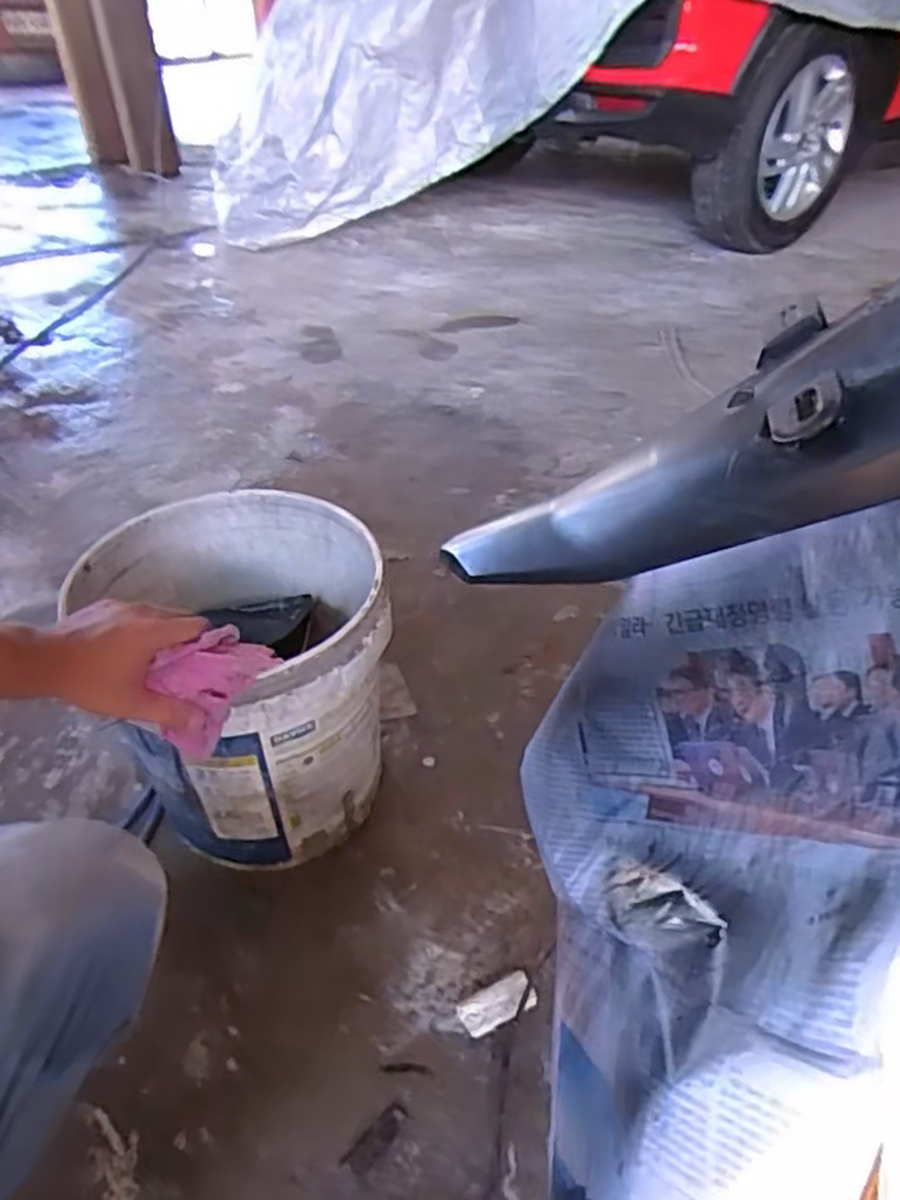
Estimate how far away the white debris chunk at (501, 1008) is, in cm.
75.7
